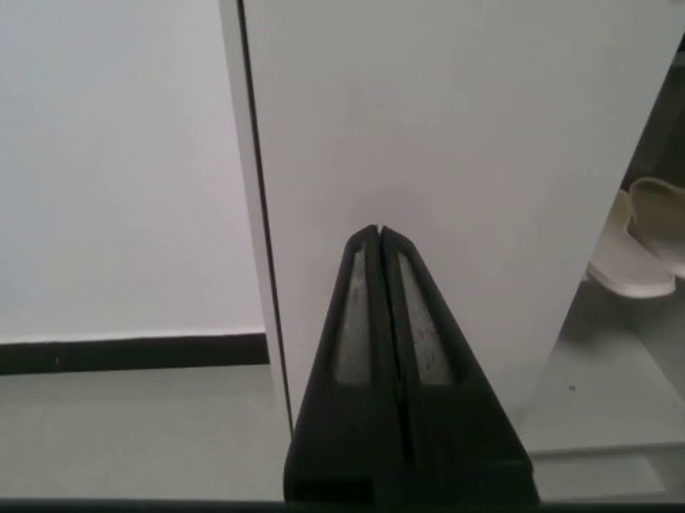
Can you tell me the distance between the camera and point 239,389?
31.29 inches

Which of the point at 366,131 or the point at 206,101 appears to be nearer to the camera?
the point at 366,131

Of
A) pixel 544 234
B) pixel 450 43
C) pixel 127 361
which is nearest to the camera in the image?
pixel 450 43

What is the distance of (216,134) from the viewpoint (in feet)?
1.931

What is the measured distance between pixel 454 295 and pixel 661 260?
25.9 centimetres

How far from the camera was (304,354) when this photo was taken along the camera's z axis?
411 mm

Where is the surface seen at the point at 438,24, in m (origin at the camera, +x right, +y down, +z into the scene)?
(0.053, -0.128, 0.260)

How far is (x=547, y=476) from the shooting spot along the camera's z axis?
2.225 ft

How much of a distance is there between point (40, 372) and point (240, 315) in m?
0.373

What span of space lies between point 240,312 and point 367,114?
0.549 m

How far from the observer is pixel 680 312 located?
62.8cm

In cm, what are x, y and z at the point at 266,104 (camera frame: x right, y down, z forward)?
(-4.5, -8.9, 27.5)

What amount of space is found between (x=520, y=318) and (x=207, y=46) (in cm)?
44.0

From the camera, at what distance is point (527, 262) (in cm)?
37.5

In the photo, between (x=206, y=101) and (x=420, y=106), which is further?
(x=206, y=101)

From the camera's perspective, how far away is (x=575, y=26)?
0.877ft

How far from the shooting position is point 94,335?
0.779 metres

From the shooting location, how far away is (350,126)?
0.289 meters

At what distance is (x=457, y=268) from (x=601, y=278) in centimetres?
20.0

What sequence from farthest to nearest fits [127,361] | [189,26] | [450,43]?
1. [127,361]
2. [189,26]
3. [450,43]

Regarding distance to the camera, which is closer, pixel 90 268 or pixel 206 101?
pixel 206 101

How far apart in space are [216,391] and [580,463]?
23.00 inches

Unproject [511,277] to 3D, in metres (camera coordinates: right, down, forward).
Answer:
(0.138, 0.017, 0.382)
